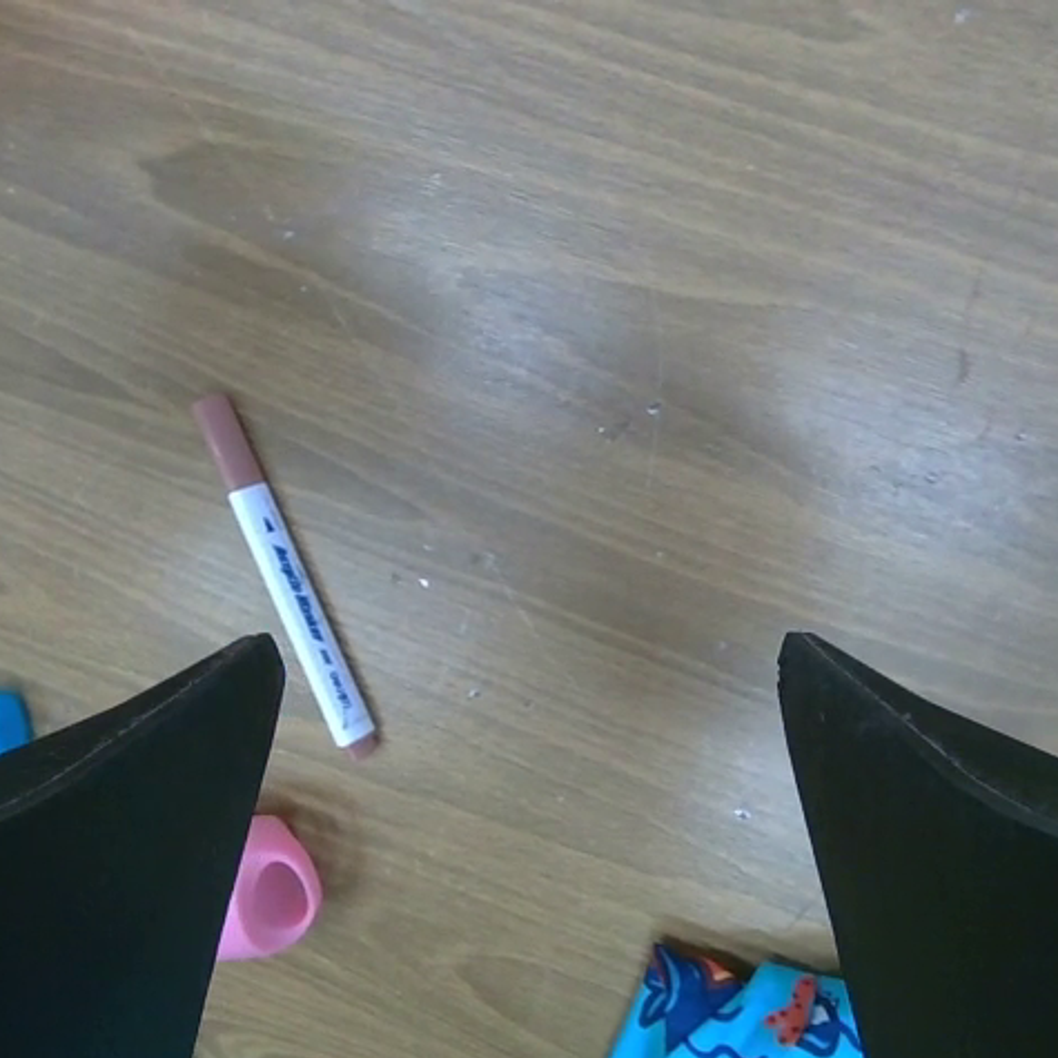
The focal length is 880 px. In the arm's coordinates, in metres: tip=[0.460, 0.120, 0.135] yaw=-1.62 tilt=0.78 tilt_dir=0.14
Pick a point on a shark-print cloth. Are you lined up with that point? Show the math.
Shark-print cloth: pixel (696, 1019)
Where the gripper would land if it went straight down: (609, 564)
Offset right in the image ≈ 0.029 m
Offset up in the image ≈ -0.132 m
Image right, in the arm's axes = (cos(yaw), sin(yaw)) = (cos(-1.62), sin(-1.62)) = (-0.049, -0.999)
Image up, in the arm's axes = (-sin(yaw), cos(yaw)) = (0.999, -0.049)
Move = offset right * image right + offset up * image up = 0.029 * (-0.049, -0.999) + (-0.132) * (0.999, -0.049) = (-0.133, -0.023) m
Target = tip + move = (0.460, 0.120) + (-0.133, -0.023) = (0.327, 0.097) m
Length of the move = sqrt((-0.133)^2 + (-0.023)^2) = 0.135 m
Lined up (within 0.02 m)? 0.135 >= 0.02, so no
